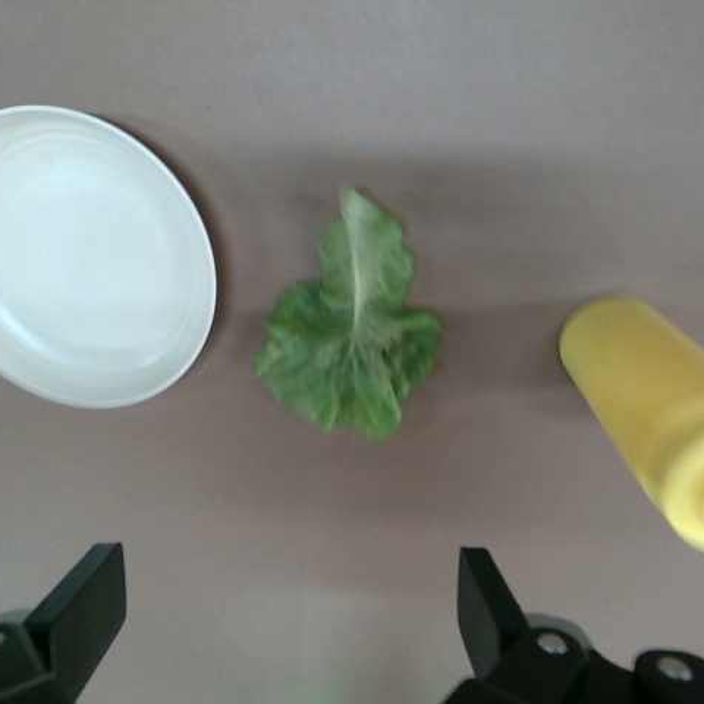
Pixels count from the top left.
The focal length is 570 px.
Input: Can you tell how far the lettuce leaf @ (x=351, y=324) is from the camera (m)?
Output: about 0.372 m
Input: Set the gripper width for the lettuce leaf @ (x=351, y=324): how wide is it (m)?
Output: about 0.109 m
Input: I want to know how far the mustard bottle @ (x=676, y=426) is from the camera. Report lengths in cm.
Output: about 23.9 cm
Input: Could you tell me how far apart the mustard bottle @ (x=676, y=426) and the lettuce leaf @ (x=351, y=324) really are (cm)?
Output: about 19.6 cm
